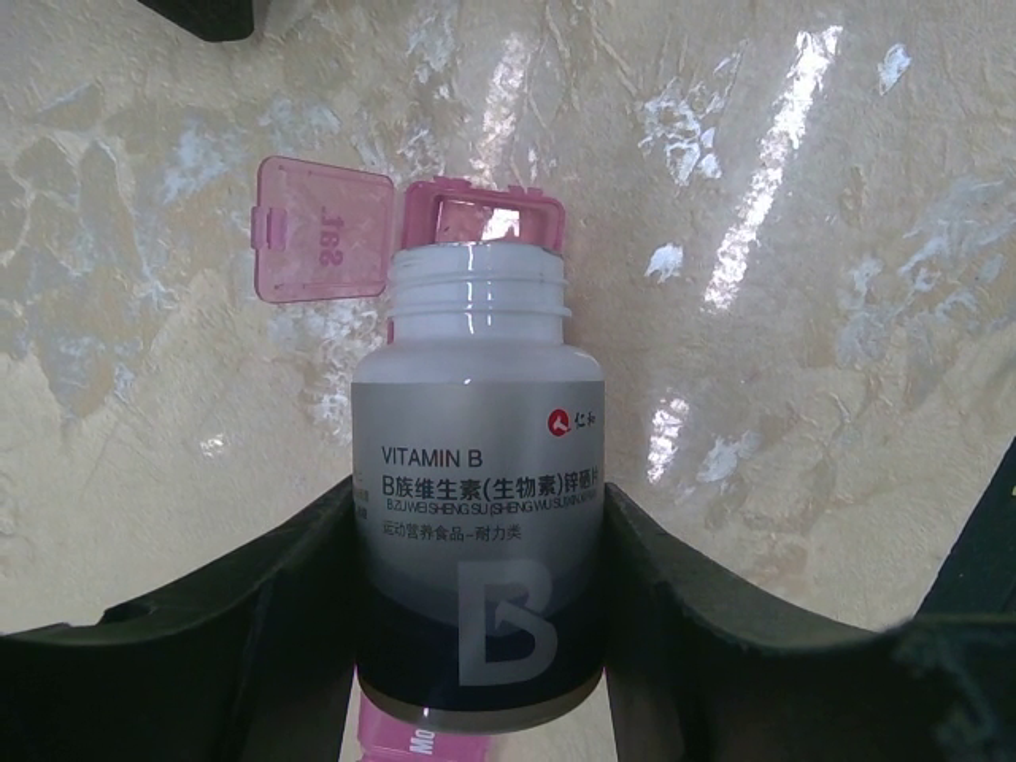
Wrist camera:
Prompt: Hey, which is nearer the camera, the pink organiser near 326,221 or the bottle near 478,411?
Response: the bottle

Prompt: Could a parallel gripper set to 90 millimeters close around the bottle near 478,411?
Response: yes

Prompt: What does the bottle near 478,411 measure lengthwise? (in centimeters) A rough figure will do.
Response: approx. 9 centimeters

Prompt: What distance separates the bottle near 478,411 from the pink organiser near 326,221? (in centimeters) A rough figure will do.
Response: approx. 6 centimeters

